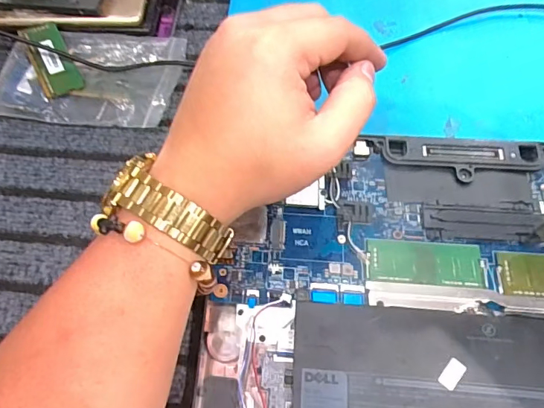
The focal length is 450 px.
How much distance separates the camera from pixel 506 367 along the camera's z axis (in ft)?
0.851

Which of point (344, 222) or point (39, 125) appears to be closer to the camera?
point (344, 222)

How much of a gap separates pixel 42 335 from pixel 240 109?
0.141m

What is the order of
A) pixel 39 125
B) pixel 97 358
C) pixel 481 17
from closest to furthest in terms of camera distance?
1. pixel 97 358
2. pixel 39 125
3. pixel 481 17

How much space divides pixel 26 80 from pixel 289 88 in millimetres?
253

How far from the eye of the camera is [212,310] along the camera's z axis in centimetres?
28.0

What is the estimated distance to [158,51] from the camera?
377 millimetres

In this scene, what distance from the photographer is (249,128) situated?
0.216 meters

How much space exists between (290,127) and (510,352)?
0.178 metres

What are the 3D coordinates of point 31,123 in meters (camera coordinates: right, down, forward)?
(-0.196, -0.066, 0.358)

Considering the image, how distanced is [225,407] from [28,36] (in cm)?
33.2

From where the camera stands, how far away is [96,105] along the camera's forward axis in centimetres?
35.2

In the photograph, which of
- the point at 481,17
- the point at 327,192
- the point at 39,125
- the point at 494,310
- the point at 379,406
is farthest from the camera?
the point at 481,17

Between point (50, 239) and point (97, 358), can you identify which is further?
point (50, 239)

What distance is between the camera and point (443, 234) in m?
0.300

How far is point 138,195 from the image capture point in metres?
0.229

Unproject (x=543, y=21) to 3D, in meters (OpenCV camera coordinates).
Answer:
(0.233, -0.158, 0.405)

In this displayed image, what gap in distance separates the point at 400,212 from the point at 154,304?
17.5 centimetres

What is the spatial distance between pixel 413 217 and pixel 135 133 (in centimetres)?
21.8

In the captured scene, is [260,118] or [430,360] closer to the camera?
[260,118]

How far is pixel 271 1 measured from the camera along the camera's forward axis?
41.8 centimetres

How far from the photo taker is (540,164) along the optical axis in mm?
323

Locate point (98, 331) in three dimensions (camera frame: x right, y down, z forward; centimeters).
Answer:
(-8.0, 5.9, 20.4)
